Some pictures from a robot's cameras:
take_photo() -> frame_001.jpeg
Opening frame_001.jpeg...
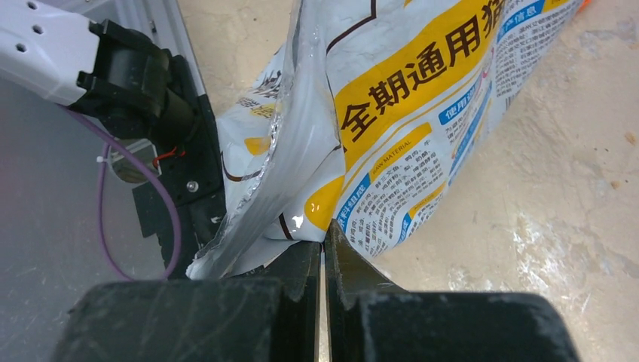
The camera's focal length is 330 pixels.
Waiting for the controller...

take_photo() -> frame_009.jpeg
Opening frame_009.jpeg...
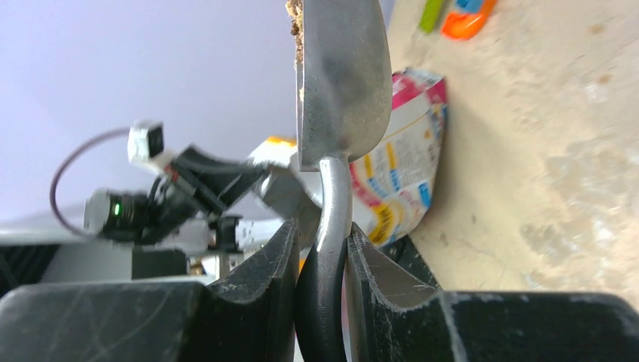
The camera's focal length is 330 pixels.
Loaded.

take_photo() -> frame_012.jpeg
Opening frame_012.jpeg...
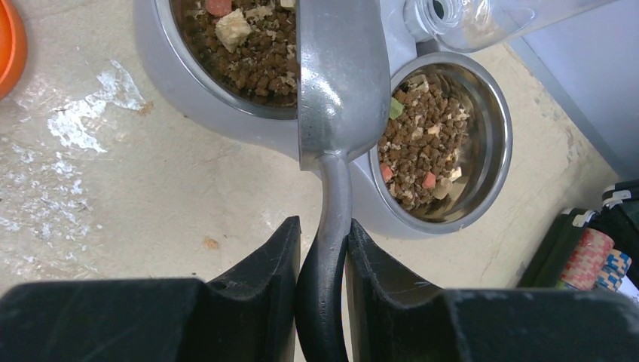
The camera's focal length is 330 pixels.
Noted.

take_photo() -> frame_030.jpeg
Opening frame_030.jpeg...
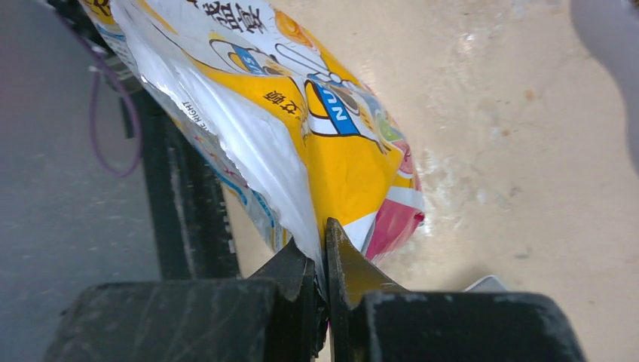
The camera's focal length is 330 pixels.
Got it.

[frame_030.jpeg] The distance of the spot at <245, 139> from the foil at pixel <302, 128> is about 3.3 cm.
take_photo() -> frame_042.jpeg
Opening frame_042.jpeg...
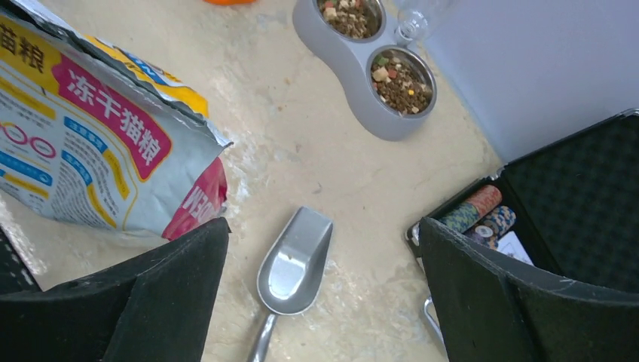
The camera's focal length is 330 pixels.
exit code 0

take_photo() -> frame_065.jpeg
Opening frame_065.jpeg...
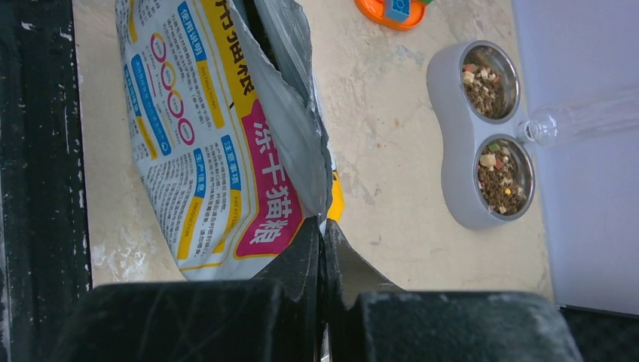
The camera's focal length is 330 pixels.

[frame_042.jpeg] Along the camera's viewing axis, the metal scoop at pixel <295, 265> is 44.8 cm out.
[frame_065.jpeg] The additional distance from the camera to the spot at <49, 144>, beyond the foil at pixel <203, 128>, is 12.2 cm.
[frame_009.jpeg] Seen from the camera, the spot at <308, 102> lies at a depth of 12.0 cm.
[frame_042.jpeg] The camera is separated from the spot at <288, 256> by 44.8 cm.
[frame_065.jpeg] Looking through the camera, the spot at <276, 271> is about 8.6 cm away.
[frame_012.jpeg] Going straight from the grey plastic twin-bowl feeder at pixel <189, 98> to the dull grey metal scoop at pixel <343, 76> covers 12.6 cm.
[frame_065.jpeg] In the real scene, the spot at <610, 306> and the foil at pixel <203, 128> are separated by 68.2 cm, point to point.
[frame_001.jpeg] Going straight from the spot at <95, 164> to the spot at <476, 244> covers 47.2 cm.
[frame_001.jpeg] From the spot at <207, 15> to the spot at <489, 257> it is 46.7 cm.
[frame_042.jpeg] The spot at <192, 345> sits 10.7 cm from the camera.
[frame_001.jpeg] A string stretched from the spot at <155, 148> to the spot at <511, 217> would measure 40.9 cm.
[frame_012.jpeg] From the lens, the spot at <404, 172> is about 26.0 cm away.
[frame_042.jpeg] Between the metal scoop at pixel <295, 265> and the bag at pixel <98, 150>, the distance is 29.1 cm.
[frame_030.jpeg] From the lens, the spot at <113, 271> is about 45.9 cm away.
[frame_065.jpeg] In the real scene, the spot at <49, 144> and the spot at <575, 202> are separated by 76.2 cm, point to point.
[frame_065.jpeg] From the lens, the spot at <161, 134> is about 22.4 cm away.
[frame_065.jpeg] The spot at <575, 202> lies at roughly 57.3 cm from the camera.
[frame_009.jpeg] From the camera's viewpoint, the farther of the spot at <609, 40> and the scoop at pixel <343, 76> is the spot at <609, 40>.
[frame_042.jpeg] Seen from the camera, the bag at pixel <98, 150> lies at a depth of 21.3 cm.
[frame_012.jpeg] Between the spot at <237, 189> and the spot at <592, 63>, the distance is 35.8 cm.
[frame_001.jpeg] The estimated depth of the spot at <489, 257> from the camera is 32.0 cm.
